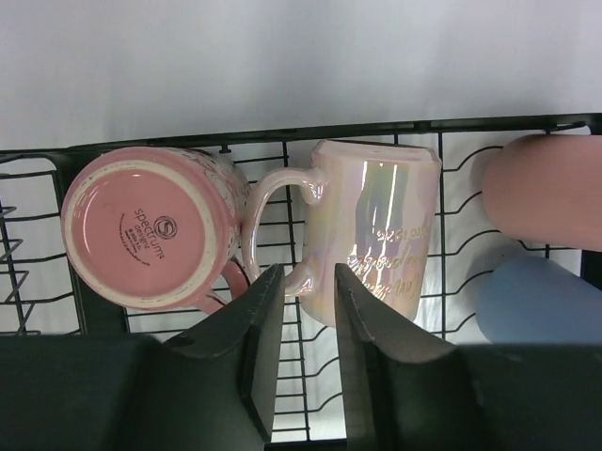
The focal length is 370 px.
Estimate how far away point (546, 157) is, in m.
0.24
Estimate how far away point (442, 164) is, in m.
0.30
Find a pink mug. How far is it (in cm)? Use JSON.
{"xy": [151, 215], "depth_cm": 18.5}
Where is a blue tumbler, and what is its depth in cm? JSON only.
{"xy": [533, 301], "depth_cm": 26.1}
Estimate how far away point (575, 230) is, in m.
0.22
